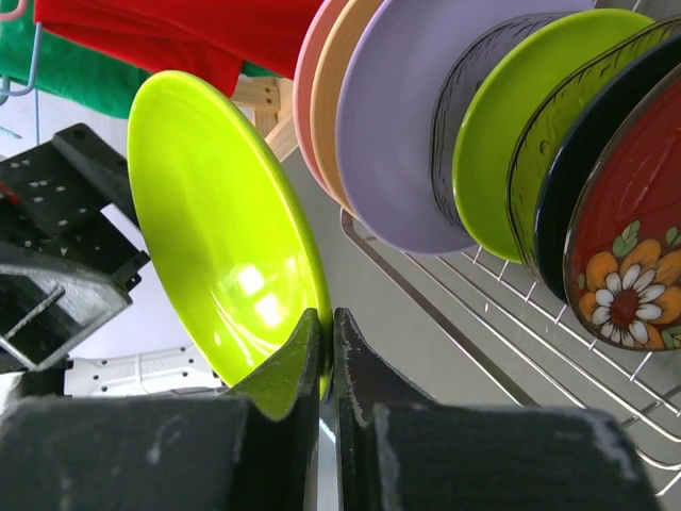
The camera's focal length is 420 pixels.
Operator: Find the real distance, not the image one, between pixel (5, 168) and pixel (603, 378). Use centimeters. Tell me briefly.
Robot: Going straight from pixel (5, 168) to pixel (603, 378) covers 41.6cm.
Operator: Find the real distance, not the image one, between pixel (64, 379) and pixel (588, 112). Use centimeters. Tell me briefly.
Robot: Going straight from pixel (64, 379) to pixel (588, 112) covers 62.2cm.
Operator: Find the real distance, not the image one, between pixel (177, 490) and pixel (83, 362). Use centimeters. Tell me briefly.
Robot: Going straight from pixel (177, 490) to pixel (83, 362) covers 62.2cm.
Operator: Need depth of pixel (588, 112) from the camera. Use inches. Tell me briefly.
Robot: Pixel (588, 112) lies at roughly 7.2in from the camera.
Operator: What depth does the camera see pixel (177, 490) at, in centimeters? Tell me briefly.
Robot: Pixel (177, 490) has a depth from the camera of 2.9cm.
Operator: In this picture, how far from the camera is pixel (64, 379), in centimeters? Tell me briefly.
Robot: Pixel (64, 379) is at a depth of 53.1cm.
